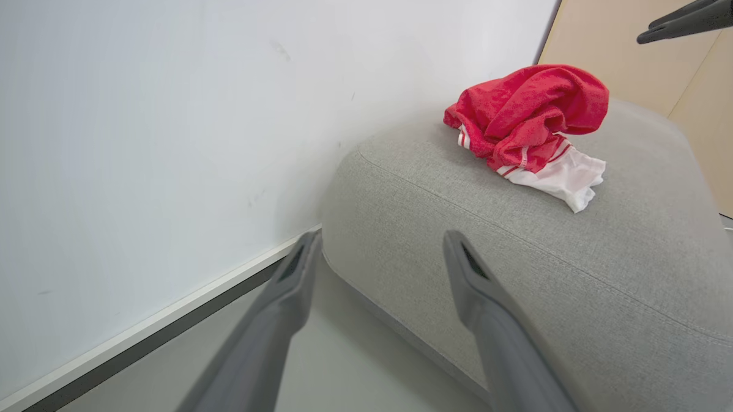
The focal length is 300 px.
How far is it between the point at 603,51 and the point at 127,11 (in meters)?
1.589

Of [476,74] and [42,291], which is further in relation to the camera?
[476,74]

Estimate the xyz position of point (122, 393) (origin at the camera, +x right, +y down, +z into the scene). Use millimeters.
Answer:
(-365, 280, 423)

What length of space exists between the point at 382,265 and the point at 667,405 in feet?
1.119

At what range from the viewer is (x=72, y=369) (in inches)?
15.08

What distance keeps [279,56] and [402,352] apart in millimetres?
530

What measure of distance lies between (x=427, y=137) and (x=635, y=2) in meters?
1.308

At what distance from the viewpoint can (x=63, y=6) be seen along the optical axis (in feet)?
0.831

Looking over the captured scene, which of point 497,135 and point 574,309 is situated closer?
point 574,309

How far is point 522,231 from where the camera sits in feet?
1.079

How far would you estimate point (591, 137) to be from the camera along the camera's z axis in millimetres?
492

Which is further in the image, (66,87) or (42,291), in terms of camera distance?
(42,291)

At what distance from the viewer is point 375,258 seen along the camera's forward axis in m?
0.441

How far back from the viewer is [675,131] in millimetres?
633

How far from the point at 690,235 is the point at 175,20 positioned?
63.0 centimetres

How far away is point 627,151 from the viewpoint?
470 millimetres

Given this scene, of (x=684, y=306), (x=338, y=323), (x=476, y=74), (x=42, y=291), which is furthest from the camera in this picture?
(x=476, y=74)

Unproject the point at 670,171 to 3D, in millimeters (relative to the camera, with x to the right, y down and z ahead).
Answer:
(473, -55, 435)

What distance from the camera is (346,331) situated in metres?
0.558

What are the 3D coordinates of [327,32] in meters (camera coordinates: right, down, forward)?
(-0.062, -0.275, 0.479)

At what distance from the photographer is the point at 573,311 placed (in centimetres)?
29.2

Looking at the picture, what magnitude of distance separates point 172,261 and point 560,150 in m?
0.585

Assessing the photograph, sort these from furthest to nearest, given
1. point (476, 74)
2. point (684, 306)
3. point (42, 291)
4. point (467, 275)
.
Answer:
point (476, 74)
point (42, 291)
point (684, 306)
point (467, 275)
